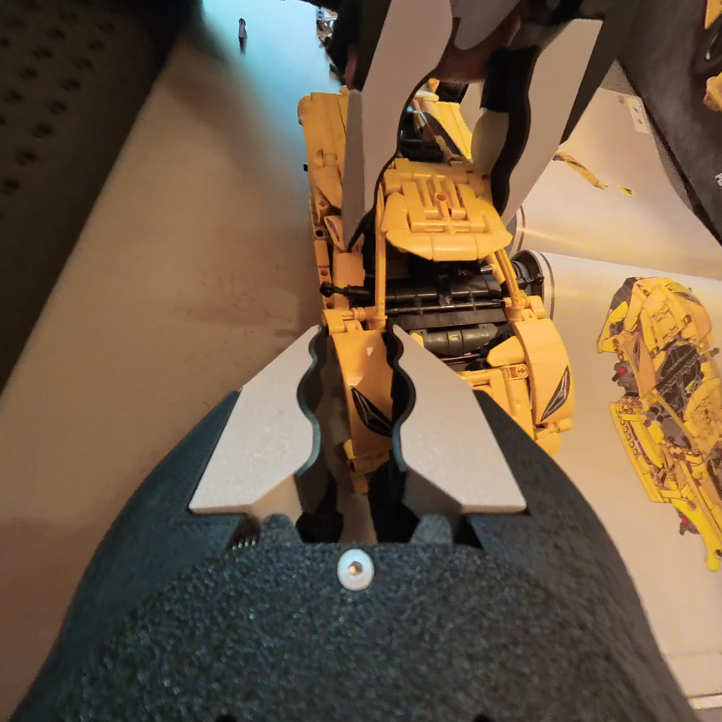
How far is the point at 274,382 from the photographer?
3.86 inches

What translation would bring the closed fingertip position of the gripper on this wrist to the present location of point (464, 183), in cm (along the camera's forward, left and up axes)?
(1.1, -5.7, 8.1)

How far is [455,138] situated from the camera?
0.20 meters

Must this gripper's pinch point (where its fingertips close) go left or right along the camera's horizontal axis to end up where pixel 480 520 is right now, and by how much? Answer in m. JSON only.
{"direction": "right", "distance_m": 0.025}

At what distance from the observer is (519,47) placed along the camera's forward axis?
134 millimetres

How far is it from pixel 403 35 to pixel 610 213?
24.6 centimetres

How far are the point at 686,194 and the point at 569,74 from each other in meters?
0.31

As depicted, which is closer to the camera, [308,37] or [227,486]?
[227,486]

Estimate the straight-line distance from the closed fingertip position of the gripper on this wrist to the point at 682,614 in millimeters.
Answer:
245

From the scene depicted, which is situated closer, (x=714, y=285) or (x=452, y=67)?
(x=452, y=67)

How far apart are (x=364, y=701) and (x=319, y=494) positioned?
1.71 inches

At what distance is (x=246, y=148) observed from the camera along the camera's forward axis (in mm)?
229

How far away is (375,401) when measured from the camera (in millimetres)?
137

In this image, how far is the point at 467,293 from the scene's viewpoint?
0.549ft

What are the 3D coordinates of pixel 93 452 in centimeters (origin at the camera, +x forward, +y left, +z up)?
(15.0, 13.2, -4.5)

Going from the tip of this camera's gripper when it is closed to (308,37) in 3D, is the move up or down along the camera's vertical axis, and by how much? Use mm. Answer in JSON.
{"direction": "up", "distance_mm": 290}

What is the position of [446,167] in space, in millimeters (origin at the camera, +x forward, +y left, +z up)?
(164, -46, 105)

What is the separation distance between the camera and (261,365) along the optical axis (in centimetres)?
17.8

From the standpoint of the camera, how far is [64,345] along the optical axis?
163 millimetres

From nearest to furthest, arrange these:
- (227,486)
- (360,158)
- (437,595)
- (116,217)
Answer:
1. (437,595)
2. (227,486)
3. (360,158)
4. (116,217)

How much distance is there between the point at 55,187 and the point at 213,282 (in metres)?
0.10

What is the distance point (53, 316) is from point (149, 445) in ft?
0.30

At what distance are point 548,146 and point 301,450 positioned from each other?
0.17 m

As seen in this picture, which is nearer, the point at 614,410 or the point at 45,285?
the point at 45,285

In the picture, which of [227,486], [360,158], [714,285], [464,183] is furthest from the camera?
[714,285]

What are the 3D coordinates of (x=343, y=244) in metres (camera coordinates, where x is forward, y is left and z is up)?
(0.165, 0.010, 0.063)

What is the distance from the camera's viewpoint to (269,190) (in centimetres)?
22.0
